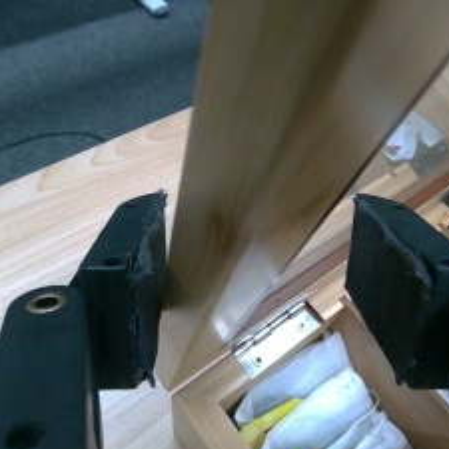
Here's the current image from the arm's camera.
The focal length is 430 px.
Grasp planning: width of the metal hinge located at (262,346)?
=> 14 mm.
